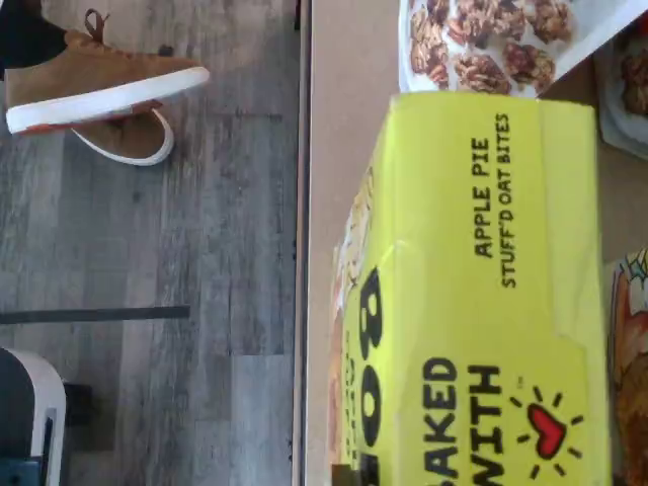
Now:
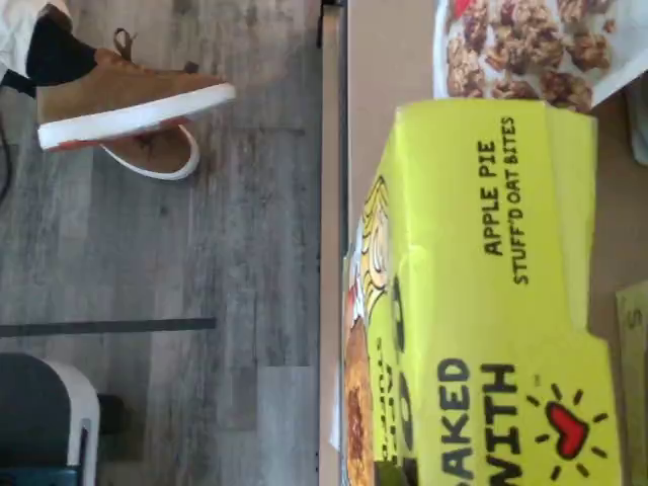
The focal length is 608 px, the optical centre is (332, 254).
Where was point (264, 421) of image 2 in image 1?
[238, 411]
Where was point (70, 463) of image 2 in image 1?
[33, 454]
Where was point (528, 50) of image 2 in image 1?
[489, 21]
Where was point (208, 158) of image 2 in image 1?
[182, 143]
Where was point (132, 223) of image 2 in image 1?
[103, 209]
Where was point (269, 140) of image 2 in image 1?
[246, 126]
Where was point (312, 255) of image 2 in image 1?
[288, 243]
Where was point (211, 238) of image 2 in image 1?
[185, 225]
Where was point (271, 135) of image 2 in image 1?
[248, 121]
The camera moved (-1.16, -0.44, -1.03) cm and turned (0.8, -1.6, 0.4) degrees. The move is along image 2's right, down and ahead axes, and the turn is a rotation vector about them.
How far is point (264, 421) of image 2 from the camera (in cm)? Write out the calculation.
Match in image 1: (238, 411)
Lens distortion: small
With the camera's turn undone = (238, 411) rotated by (-0.8, 1.6, -0.4) degrees = (256, 420)
Shift in x = 256 - 264 = -8 px, too small to triangulate
Estimated depth ≈ 98.2 cm
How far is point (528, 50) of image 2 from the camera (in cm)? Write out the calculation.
Match in image 1: (489, 21)
Lens distortion: small
With the camera's turn undone = (489, 21) rotated by (-0.8, 1.6, -0.4) degrees = (505, 28)
Shift in x = 505 - 528 = -23 px
Pixels from centre = 505 - 332 = 173 px
Depth = (focal length · move right - pixels from centre · move ahead) / shift = (608 · (-1.16) - 173 · (-1.03)) / (-23) = (-705.28 - (-178.19)) / (-23) = -527.09 / (-23) = 22.9 cm
